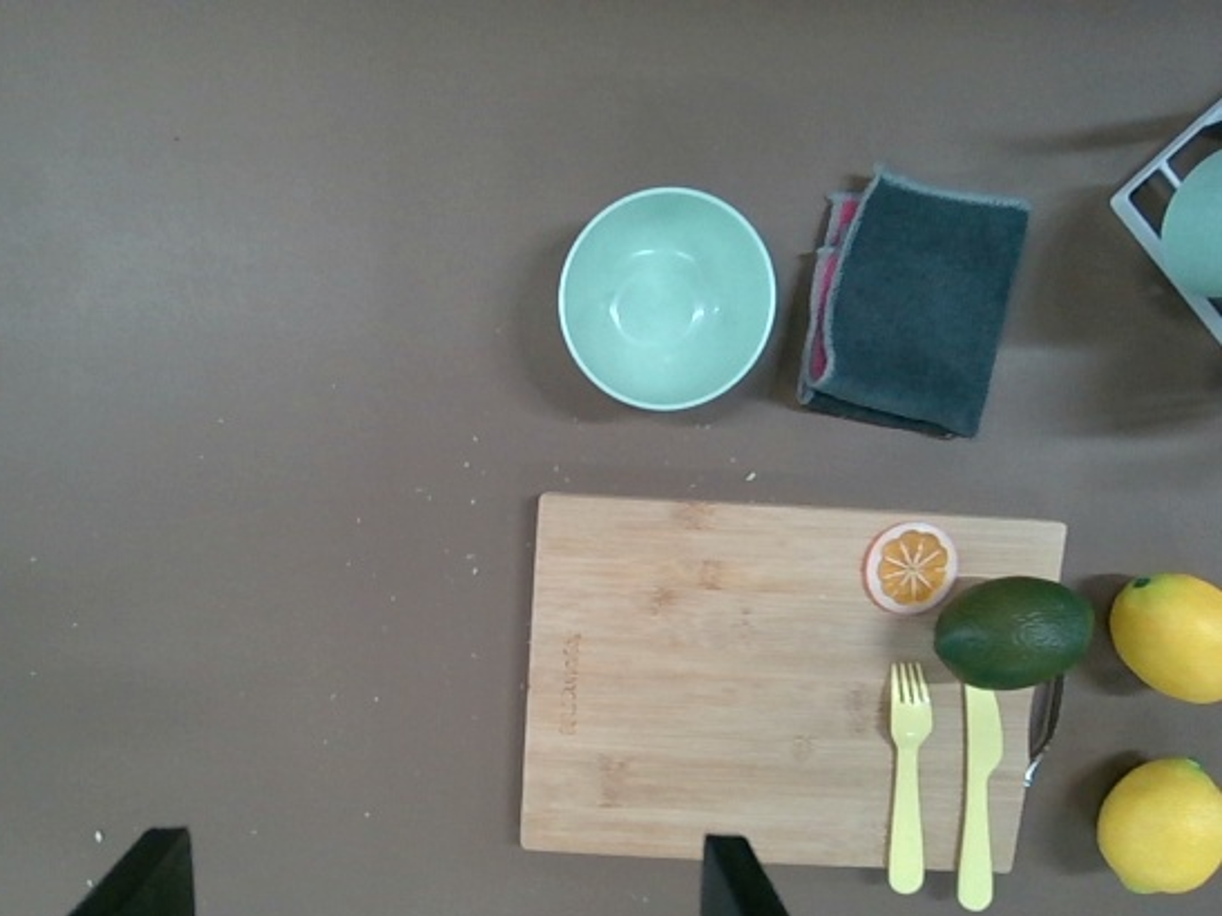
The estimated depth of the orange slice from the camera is 531 millimetres.
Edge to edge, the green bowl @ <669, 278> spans 118 millimetres.
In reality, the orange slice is 56 millimetres wide.
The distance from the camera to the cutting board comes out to 547 millimetres.
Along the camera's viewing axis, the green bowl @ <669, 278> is 506 millimetres out.
